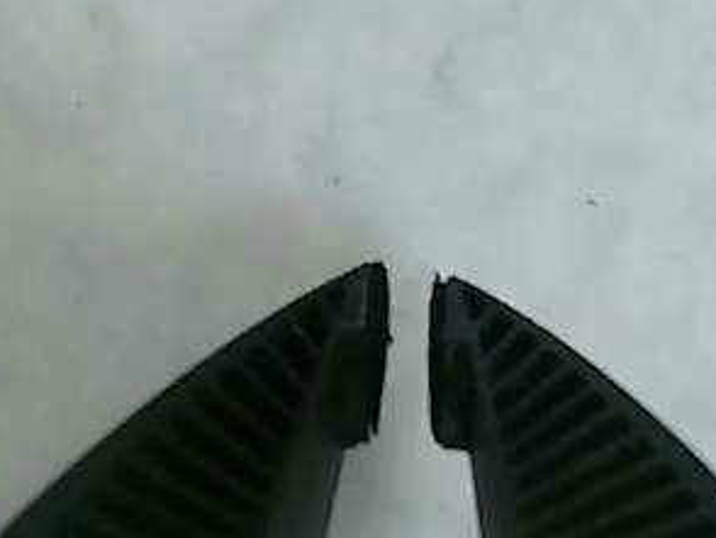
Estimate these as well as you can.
Q1. Is it pixel x=342, y=366 or pixel x=529, y=71 that's closer to the camera?
A1. pixel x=342, y=366

Q2. Say the depth of pixel x=607, y=259. I need it in m.
A2. 0.139

Q3. Which sits closer to the camera, pixel x=522, y=429 or pixel x=554, y=103, in this frame?
A3. pixel x=522, y=429

Q4. From where this photo was taken, how far away is pixel x=276, y=210? I need it in m.
A4. 0.141

Q5. Compute the depth of pixel x=444, y=230 in camera coordinates. I need it in m.
A5. 0.140

